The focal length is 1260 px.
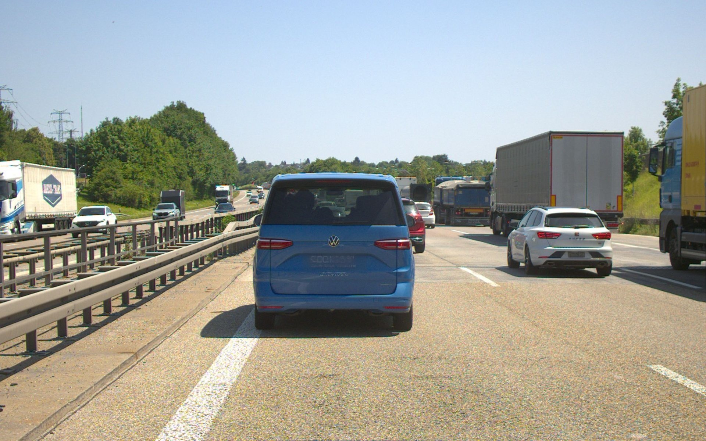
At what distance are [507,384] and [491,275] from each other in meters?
15.1

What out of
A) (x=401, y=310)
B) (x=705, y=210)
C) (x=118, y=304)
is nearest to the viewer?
(x=401, y=310)

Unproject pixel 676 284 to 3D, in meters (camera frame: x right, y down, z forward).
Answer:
(6.04, 1.28, 23.40)

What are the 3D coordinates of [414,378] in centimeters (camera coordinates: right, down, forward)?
(56, 142, 1105)

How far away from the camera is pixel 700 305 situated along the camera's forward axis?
19.0 meters

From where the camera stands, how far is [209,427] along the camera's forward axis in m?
8.52

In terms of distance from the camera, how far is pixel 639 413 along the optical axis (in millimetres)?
9120

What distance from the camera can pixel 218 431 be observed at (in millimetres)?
8474

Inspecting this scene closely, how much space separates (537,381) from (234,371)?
2.71 metres

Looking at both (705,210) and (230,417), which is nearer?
(230,417)

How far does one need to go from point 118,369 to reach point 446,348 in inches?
149

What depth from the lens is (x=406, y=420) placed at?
8.86 metres

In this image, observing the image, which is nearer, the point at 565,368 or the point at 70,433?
the point at 70,433

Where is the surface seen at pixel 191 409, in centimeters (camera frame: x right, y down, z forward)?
(-118, 142, 931)

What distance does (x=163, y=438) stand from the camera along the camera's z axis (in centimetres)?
819

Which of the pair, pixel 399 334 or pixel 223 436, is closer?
pixel 223 436

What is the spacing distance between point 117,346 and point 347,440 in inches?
204

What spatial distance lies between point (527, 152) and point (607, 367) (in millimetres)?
40013

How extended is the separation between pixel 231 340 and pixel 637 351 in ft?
14.3

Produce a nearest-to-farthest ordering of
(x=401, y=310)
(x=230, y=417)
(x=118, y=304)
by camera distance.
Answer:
(x=230, y=417) < (x=401, y=310) < (x=118, y=304)

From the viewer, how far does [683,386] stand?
10639 millimetres

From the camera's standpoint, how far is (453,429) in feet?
27.9

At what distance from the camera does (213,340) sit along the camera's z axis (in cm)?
1383
